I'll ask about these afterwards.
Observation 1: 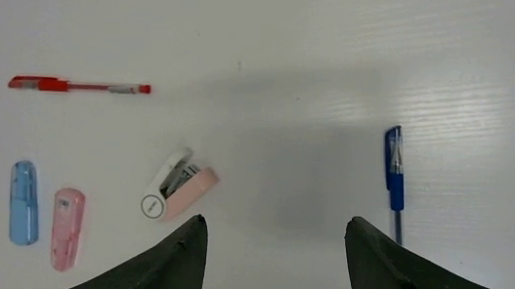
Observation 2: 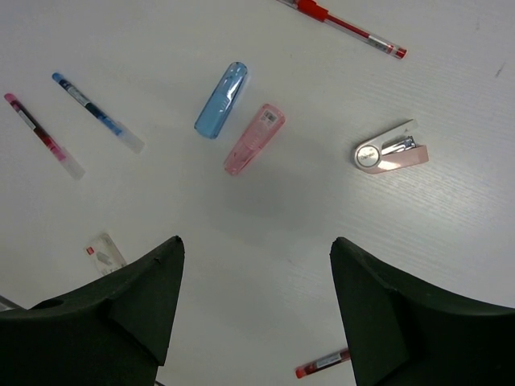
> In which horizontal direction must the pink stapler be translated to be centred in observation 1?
Right
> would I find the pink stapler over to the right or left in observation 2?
Right
